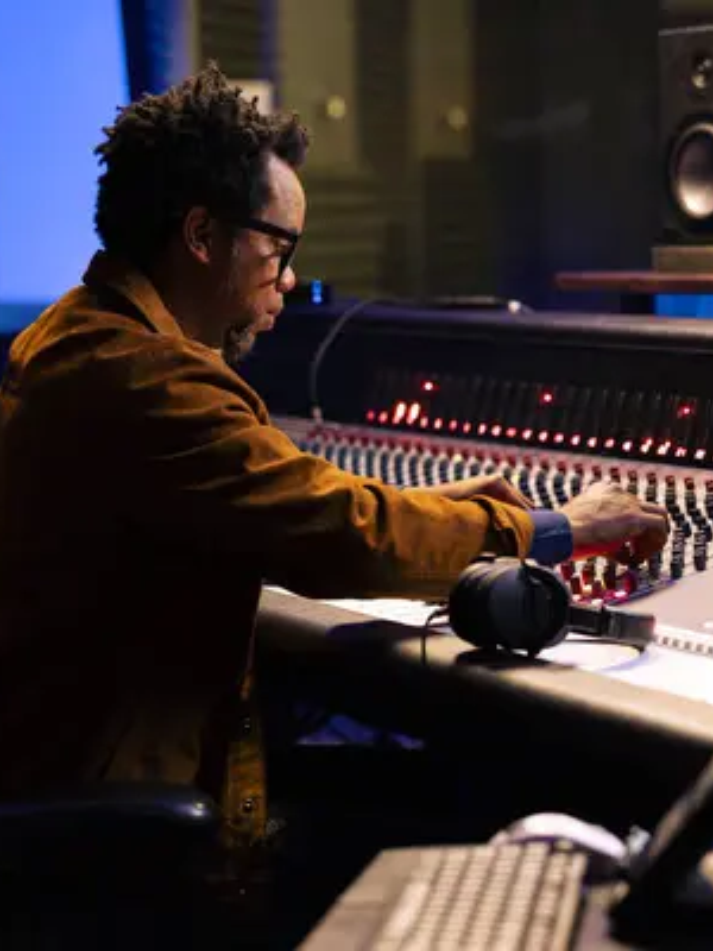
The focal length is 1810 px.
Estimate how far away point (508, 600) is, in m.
1.728
